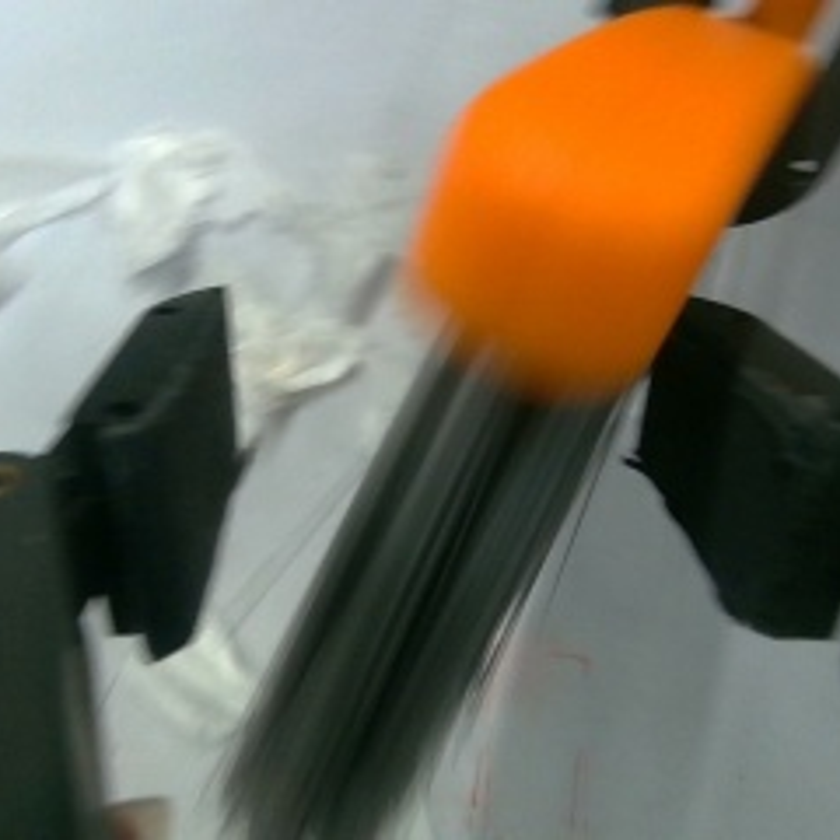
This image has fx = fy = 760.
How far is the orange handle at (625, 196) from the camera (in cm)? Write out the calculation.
Real size ≈ 2.9 cm
Opposite edges: (471, 107), (711, 246)
Size in the image = √((711 - 471)² + (246 - 107)²) = 277 px
Distance = focal length · real size / size in the image = 760 · 2.9 / 277 = 8.0 cm
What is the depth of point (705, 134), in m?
0.082
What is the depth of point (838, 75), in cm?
10.5
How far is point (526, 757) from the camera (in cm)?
17.4
